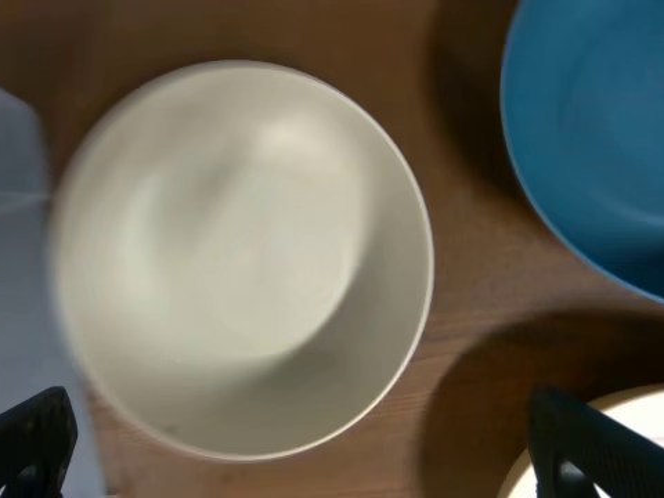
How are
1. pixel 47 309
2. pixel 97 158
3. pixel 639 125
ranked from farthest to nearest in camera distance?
pixel 47 309 → pixel 639 125 → pixel 97 158

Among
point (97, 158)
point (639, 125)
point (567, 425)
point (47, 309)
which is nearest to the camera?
point (567, 425)

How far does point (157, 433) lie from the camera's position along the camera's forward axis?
0.230 meters

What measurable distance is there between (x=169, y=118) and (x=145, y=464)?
0.218 meters

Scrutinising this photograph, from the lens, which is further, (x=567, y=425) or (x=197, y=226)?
(x=197, y=226)

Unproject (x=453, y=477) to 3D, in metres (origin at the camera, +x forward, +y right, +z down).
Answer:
(0.262, 0.068, 0.130)

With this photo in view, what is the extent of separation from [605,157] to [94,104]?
0.309 meters

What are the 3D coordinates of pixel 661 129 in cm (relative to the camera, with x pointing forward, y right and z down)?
(25.2, 17.3, -6.3)

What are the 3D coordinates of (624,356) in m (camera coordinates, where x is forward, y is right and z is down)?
(0.254, 0.155, 0.057)

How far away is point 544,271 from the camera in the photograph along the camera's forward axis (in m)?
0.258

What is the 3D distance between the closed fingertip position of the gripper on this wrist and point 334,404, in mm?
172

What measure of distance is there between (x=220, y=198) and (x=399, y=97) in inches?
4.79

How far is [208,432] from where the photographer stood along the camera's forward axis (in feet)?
0.796

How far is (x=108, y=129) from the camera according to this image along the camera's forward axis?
228mm

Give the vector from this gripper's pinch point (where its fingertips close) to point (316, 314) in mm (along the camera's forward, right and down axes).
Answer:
(174, -1, 5)

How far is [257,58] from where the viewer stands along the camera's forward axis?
0.272m

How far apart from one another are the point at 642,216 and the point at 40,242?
0.364 m

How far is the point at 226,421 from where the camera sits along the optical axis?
25.4cm

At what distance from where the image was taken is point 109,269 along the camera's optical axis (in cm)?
25.2

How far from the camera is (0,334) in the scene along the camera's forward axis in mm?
289

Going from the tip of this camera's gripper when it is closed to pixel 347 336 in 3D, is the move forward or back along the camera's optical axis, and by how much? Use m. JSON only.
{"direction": "forward", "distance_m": 0.173}

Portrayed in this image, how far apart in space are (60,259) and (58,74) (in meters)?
0.143

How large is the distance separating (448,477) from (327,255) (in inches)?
5.70

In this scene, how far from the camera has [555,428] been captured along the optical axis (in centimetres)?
8.5

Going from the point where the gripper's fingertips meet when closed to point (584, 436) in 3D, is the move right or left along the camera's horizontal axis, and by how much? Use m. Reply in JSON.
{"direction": "right", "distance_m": 0.051}

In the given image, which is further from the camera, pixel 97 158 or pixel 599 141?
pixel 599 141

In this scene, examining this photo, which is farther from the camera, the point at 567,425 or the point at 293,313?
the point at 293,313
